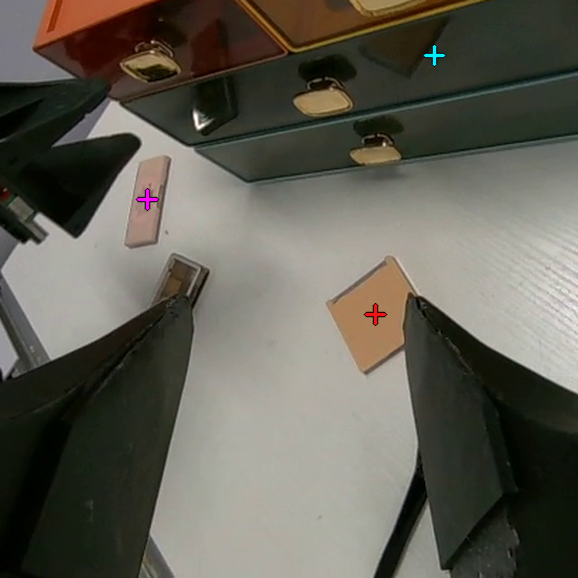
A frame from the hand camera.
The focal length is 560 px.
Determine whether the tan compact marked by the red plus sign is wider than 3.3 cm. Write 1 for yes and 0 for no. 1
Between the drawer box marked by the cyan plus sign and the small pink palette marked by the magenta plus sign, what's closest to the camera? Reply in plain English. The closer one is the drawer box.
